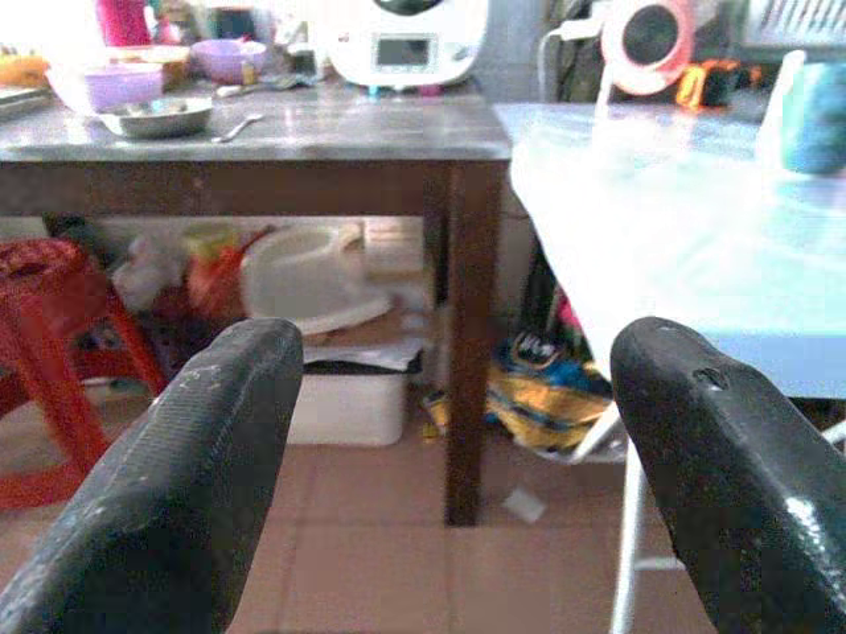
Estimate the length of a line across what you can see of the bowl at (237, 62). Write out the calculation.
Real size: about 12.0 cm
Edges: (198, 62), (263, 62)
Size in the image = 263 - 198 = 65 px
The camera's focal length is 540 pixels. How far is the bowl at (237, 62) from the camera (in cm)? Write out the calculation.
Depth = focal length * real size / size in the image = 540 * 12.0 / 65 = 99.7 cm
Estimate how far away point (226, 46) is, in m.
1.08
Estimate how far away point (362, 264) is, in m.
1.26
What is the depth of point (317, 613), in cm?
85.6
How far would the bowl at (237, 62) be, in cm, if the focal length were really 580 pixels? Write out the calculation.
Depth = focal length * real size / size in the image = 580 * 12.0 / 65 = 107.1 cm
